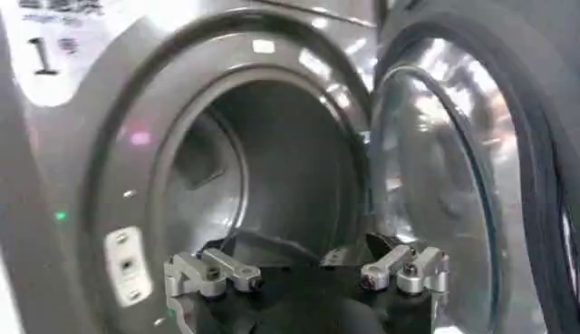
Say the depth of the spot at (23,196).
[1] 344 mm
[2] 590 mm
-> 1
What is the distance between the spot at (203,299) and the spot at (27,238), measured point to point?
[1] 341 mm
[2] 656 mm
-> 1
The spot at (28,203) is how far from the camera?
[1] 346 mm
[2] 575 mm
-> 1
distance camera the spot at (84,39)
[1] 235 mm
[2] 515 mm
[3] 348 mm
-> 3
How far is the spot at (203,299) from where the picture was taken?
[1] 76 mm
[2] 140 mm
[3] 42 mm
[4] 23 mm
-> 2
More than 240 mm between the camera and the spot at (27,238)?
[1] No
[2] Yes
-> 2
